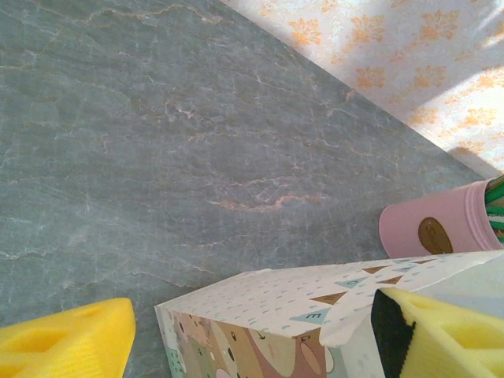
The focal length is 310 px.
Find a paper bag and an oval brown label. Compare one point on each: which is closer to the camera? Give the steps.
Paper bag: at (296, 322), depth ≈ 12.3 cm
Oval brown label: at (435, 239), depth ≈ 41.7 cm
Comparison: 12.3 < 41.7
Closer to the camera: paper bag
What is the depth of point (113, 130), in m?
0.343
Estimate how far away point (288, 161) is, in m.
0.448
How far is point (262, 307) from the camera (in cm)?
16.6
